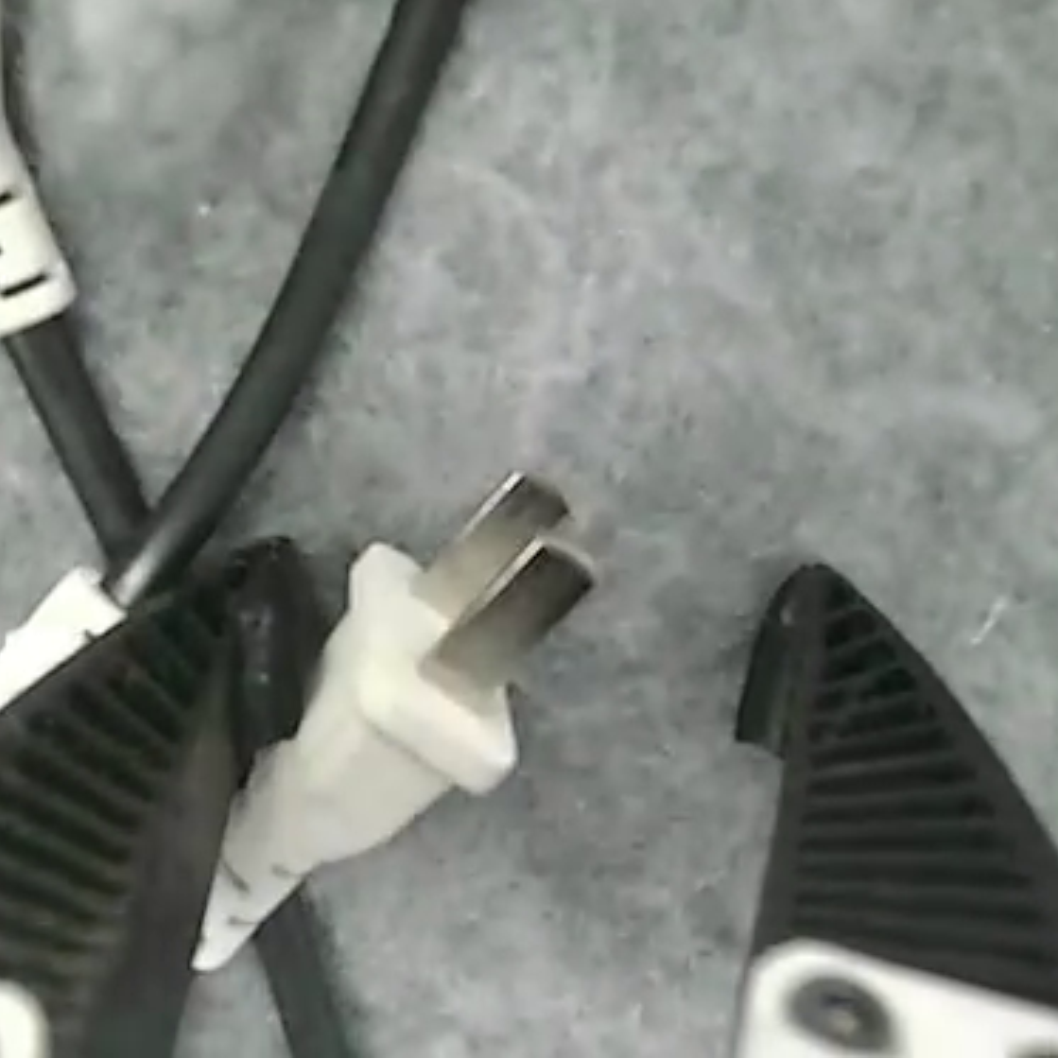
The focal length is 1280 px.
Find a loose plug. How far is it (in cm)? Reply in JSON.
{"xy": [415, 716], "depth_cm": 10.0}
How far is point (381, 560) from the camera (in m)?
0.113
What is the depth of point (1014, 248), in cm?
11.3
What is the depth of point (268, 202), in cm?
10.9
